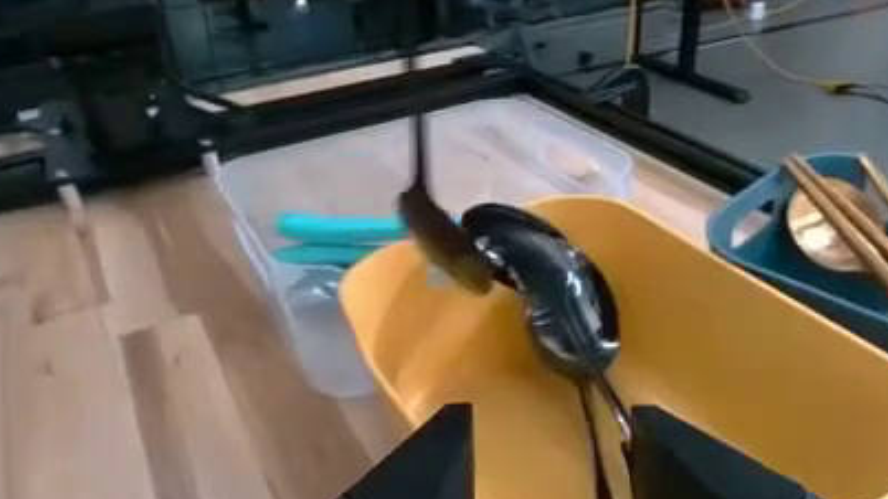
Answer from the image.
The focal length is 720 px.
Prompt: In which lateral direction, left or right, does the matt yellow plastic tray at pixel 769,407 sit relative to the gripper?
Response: right

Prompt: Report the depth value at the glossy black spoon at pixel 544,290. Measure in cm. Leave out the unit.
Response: 31.3

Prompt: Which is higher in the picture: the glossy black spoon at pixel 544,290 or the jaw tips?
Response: the glossy black spoon at pixel 544,290

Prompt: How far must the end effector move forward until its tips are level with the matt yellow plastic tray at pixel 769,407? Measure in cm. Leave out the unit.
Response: 15.5

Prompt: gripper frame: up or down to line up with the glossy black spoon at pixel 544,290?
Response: down

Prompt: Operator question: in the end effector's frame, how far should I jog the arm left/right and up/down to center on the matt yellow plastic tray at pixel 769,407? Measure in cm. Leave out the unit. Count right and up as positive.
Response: (9.8, -8.1)

